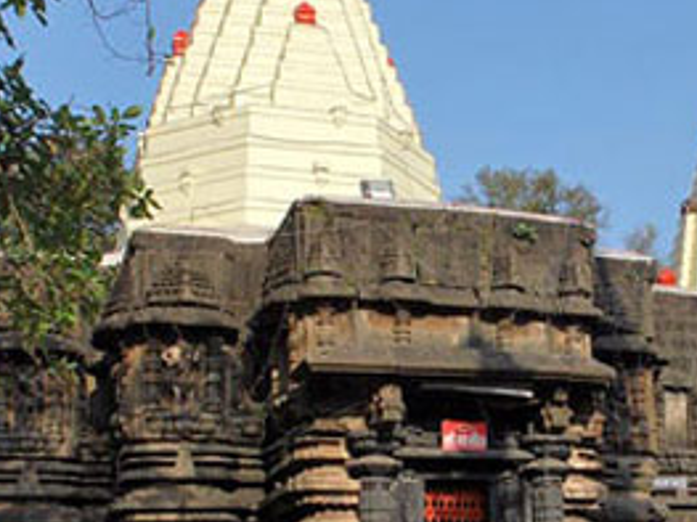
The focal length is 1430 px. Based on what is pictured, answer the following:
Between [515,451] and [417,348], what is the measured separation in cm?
161

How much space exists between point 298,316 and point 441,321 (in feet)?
5.27

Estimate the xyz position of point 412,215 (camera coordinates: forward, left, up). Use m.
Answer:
(16.57, -0.74, 0.52)

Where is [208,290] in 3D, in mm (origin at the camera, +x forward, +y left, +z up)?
(17398, 1646, -357)

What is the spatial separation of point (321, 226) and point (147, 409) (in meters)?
3.02

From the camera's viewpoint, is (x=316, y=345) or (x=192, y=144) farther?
(x=192, y=144)

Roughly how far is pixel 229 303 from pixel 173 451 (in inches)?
79.4

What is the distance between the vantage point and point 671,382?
2078 cm

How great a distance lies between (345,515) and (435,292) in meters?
2.70

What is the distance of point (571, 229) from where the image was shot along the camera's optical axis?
1730 centimetres

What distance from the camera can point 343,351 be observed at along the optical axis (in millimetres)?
15321

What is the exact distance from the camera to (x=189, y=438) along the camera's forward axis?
16912 millimetres

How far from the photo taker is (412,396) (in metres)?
15.7

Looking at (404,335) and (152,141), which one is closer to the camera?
(404,335)

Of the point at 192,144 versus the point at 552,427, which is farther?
the point at 192,144

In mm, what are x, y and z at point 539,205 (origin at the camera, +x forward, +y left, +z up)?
(41835, -5579, 1643)

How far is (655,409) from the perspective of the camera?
19349 millimetres

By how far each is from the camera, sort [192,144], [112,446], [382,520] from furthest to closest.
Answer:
1. [192,144]
2. [112,446]
3. [382,520]

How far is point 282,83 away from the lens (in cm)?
3134

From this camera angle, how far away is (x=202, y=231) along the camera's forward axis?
18.2m

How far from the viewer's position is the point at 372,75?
109 ft

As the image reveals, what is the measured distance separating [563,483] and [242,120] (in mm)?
16353

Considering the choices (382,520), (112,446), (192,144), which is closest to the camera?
(382,520)
